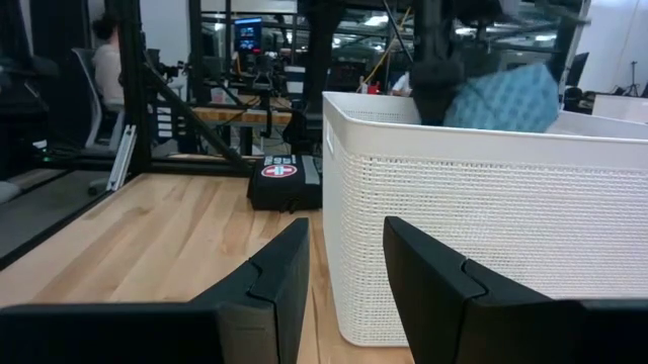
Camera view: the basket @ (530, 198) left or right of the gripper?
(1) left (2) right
2
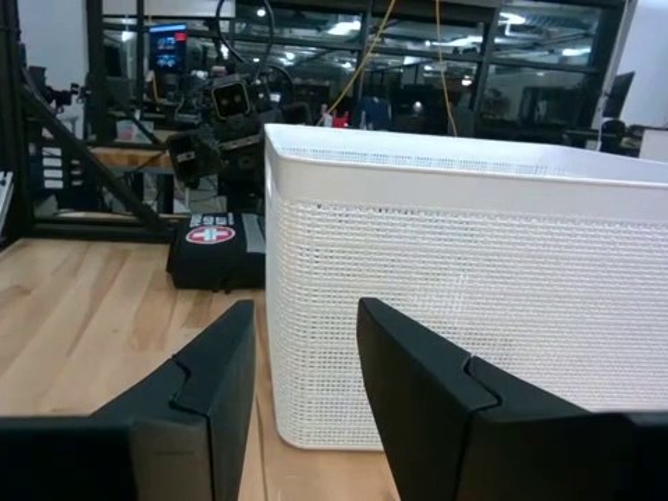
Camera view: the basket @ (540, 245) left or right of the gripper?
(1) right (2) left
1
